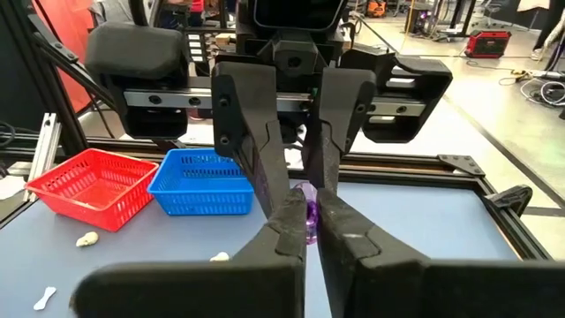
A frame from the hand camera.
> Estimate the camera's range to the spot at pixel (88, 201).
A. 212.0 centimetres B. 46.8 centimetres C. 99.6 centimetres
B. 46.8 centimetres
> What's the depth of the spot at pixel (241, 213) in this frame?
A. 93.6 centimetres B. 43.7 centimetres
B. 43.7 centimetres
> What distance separates the spot at pixel (15, 136) from the camera?
A. 82.6 centimetres B. 56.8 centimetres
B. 56.8 centimetres
> Can you tell how much farther the camera is from the spot at pixel (561, 154) than from the spot at pixel (404, 76)?
A. 126.3 centimetres B. 197.6 centimetres
B. 197.6 centimetres
> Quick one: the spot at pixel (378, 208) or the spot at pixel (208, 113), which is farther out from the camera?
A. the spot at pixel (378, 208) B. the spot at pixel (208, 113)
A. the spot at pixel (378, 208)
> Report the point-to-point distance between the spot at pixel (15, 136) and the spot at pixel (241, 213).
A. 80.8 centimetres B. 50.3 centimetres C. 31.3 centimetres D. 129.8 centimetres
B. 50.3 centimetres
> What's the as-the-crow-flies distance from the spot at pixel (378, 208) to the spot at pixel (561, 154)?
A. 88.4 centimetres B. 151.3 centimetres C. 51.6 centimetres D. 259.0 centimetres
D. 259.0 centimetres
> The spot at pixel (208, 113) is how far from the spot at pixel (404, 76)?
A. 2.7 centimetres B. 11.6 centimetres C. 5.6 centimetres D. 24.1 centimetres
B. 11.6 centimetres
